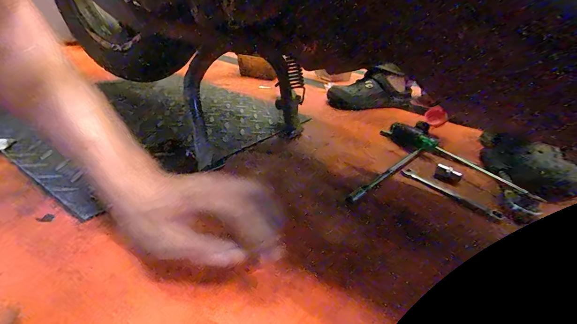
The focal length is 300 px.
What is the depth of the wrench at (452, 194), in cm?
46.5
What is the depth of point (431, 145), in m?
0.53
